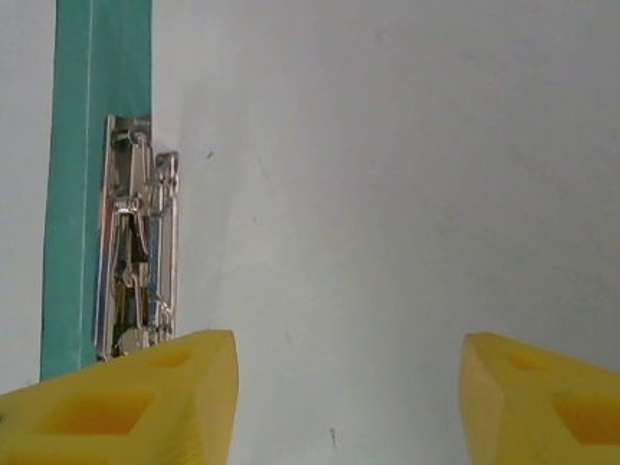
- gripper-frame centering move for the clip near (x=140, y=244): left: 7.2cm, then down: 4.3cm
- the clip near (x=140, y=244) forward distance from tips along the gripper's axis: 9.3cm
